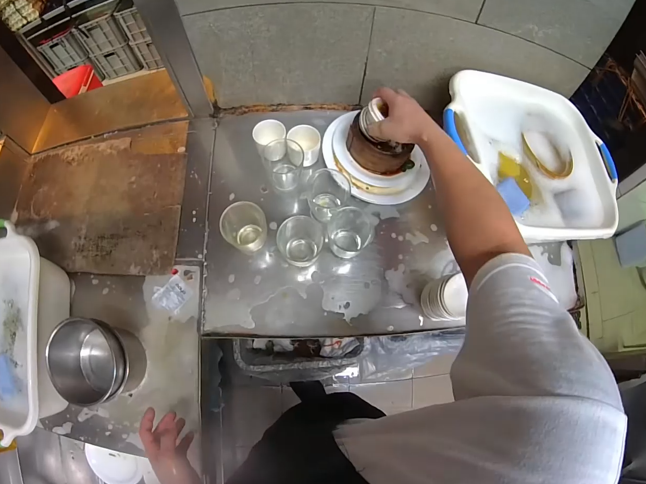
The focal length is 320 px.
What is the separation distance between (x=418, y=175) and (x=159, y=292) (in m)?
0.58

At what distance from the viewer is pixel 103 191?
0.62 metres

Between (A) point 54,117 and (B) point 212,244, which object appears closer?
(B) point 212,244

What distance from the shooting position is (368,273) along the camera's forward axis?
610 millimetres

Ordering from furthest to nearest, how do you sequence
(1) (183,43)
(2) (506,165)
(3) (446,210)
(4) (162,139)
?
(4) (162,139)
(2) (506,165)
(1) (183,43)
(3) (446,210)

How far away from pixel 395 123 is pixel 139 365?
65.8 centimetres

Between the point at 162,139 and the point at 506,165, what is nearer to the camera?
the point at 506,165

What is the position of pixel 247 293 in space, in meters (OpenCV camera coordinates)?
(-0.140, 0.097, 0.584)

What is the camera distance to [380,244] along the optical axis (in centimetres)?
62.7

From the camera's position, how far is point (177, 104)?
70.6 centimetres

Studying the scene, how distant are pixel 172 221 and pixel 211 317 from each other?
0.22m

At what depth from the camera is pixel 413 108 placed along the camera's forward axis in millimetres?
488

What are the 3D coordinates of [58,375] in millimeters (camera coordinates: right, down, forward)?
(-502, 260, 422)

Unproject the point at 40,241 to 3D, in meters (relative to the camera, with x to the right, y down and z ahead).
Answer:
(-0.693, -0.011, 0.568)

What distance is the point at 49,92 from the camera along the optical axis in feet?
2.27

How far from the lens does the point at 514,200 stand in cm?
53.7

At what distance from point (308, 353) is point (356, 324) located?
0.39 m

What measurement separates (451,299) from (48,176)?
999 millimetres

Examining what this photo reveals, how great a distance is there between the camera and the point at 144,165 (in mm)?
644

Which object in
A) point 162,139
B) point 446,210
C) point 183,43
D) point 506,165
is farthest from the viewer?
point 162,139

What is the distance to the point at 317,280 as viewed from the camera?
60.2cm

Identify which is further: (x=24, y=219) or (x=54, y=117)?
(x=54, y=117)

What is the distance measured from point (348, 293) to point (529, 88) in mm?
651
